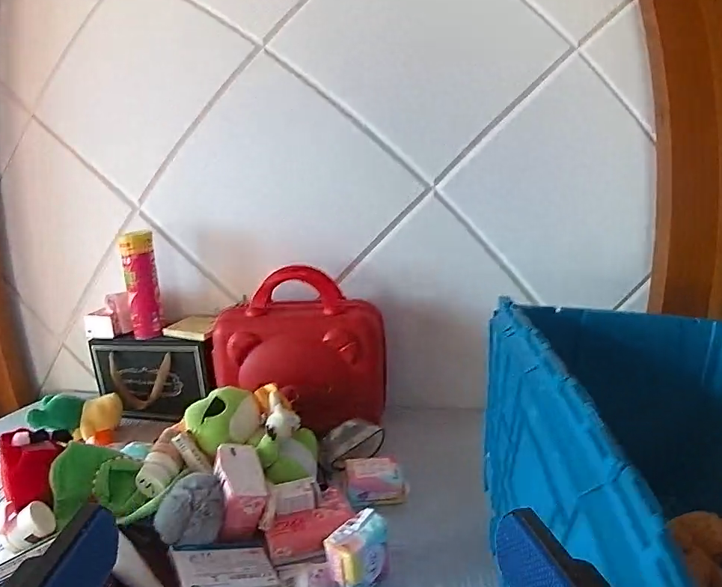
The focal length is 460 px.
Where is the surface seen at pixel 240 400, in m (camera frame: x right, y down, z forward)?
(-0.166, 0.147, 0.609)

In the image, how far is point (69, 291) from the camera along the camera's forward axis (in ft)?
3.095

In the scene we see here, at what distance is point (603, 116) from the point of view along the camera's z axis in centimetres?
75.1

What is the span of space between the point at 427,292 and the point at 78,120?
84.4cm

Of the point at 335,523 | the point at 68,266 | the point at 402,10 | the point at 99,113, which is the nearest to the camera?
the point at 335,523

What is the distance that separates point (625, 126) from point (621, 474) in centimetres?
78.6

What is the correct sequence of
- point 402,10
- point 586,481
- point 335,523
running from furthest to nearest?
point 402,10, point 335,523, point 586,481

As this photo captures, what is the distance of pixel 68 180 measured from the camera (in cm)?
87.8

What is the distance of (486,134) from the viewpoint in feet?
2.589

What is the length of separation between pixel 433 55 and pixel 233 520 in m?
0.817

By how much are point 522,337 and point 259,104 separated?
0.652m

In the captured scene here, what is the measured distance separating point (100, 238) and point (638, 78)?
3.864ft

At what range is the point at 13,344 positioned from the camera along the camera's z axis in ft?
3.096

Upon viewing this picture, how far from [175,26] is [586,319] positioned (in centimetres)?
90.9

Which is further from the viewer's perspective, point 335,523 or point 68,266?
point 68,266

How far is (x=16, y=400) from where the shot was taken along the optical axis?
0.920 metres

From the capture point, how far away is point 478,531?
55.4cm

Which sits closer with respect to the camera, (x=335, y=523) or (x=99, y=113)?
(x=335, y=523)

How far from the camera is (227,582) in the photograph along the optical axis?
16.22 inches

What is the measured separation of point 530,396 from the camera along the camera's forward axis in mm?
358

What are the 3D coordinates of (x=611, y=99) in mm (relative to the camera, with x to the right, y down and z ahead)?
(487, -392, 740)

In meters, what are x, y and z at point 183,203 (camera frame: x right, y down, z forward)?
(-0.350, -0.192, 0.872)

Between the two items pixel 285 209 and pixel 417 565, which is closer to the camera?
pixel 417 565
